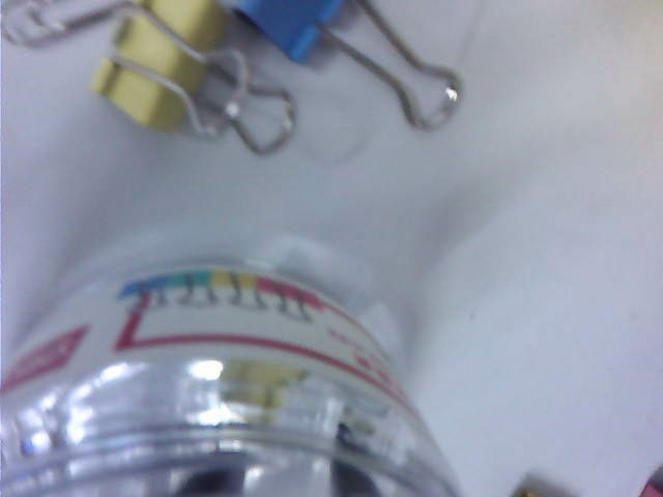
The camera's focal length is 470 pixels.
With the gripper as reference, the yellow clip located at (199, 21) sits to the left.
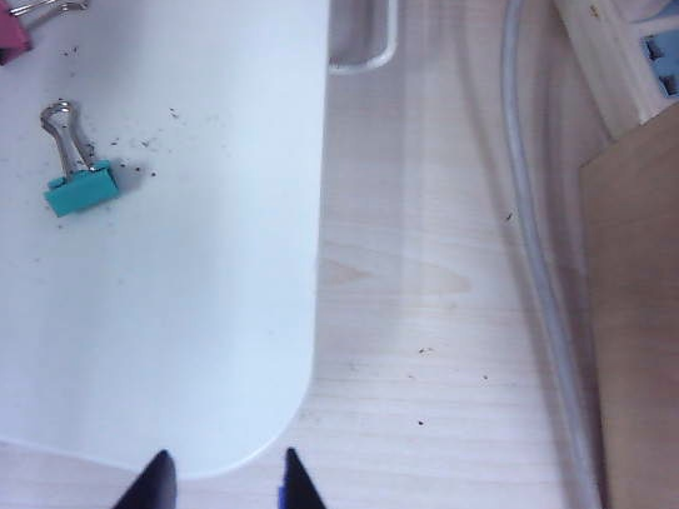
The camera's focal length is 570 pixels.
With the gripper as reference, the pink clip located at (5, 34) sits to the left.
